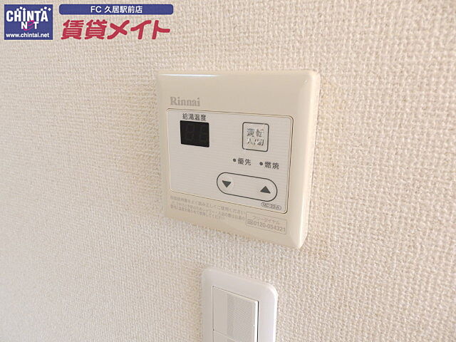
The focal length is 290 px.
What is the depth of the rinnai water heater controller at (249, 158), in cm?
21.1
